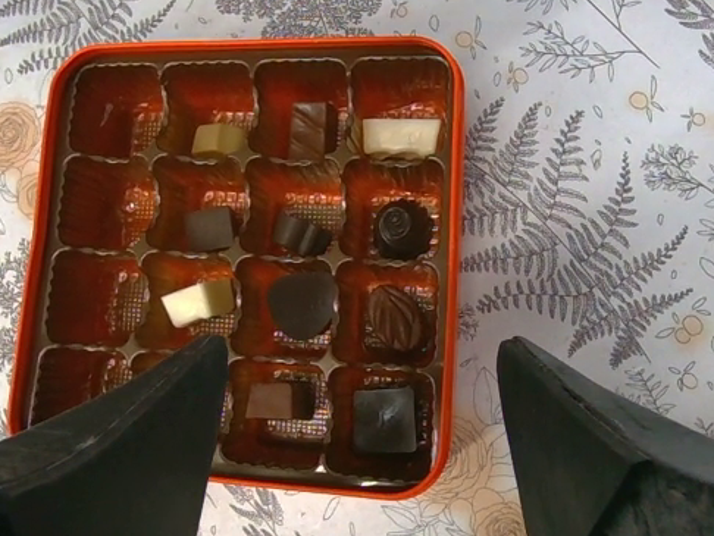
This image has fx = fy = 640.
Prompt: To guard the cream-white rectangular chocolate seen at (200, 301) against a sideways collision with the ribbed brown chocolate seen at (395, 316), on which side of the cream-white rectangular chocolate seen at (200, 301) should a bumper go, right or left?
1) right 2) left
Response: 1)

Prompt: To make the cream-white rectangular chocolate seen at (200, 301) bump the ribbed brown chocolate seen at (395, 316) by a sideways shove, should the shove go rightward or leftward, as the camera sees it?
1) leftward 2) rightward
Response: 2)

Prompt: Scanning the photo from its right edge to its left, does the centre come before or after the tray seen at (140, 93)?
1) after 2) before
Response: 2)

